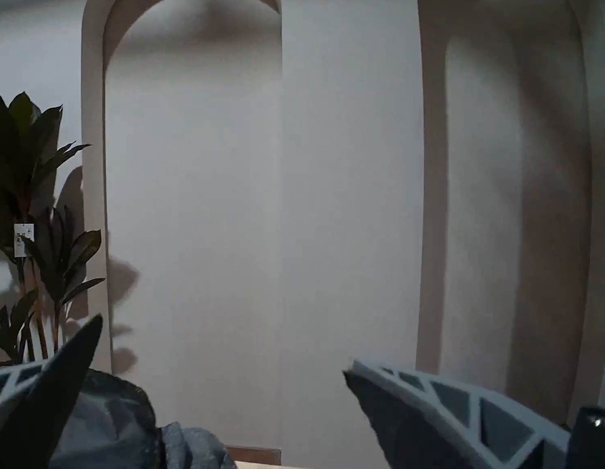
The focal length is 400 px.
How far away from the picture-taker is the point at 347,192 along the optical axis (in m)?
1.47

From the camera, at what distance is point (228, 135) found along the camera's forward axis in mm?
1636

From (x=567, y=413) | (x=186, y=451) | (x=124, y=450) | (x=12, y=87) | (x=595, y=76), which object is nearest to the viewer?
(x=124, y=450)

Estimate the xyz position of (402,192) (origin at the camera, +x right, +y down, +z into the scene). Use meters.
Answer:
(0.360, -0.150, 1.475)

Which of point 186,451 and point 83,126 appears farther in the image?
point 83,126

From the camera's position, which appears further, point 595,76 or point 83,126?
point 595,76

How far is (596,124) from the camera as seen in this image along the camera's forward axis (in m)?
1.60

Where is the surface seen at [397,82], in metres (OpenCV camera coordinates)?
(0.347, -0.539, 1.453)

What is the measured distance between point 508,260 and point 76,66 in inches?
75.02

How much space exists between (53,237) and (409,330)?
140.0 centimetres

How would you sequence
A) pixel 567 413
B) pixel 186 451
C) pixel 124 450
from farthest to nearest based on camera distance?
pixel 567 413, pixel 186 451, pixel 124 450

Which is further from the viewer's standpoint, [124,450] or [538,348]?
[538,348]

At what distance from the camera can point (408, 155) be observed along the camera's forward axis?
1467 millimetres

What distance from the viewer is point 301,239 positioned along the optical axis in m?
1.48

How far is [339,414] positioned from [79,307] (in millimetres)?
1131

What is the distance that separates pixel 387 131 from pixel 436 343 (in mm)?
886

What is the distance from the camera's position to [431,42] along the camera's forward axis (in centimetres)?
163.5

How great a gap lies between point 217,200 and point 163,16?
0.84 meters

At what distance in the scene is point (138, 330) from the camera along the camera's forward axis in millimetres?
1677

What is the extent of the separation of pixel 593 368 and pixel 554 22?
1.43 metres

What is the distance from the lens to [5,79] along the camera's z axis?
1.40 metres

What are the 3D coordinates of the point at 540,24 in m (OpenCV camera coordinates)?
(1.022, -0.874, 1.638)

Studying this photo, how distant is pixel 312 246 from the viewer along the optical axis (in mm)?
1481
